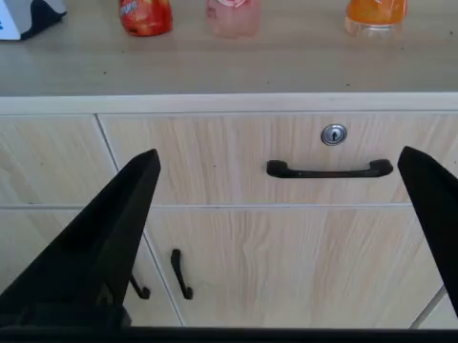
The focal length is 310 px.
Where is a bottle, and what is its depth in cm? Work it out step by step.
Pixel: (233, 14)
Endpoints: (207, 19), (260, 19)
Size in pixels = 260 - 207 = 53 px
Physical size: about 6.3 cm
Depth = focal length * physical size / size in pixels = 310 * 6.3 / 53 = 36.8 cm
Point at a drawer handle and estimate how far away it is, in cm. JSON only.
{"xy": [381, 168], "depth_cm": 33.0}
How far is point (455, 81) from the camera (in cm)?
30.2
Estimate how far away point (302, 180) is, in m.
0.352
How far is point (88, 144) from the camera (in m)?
0.304
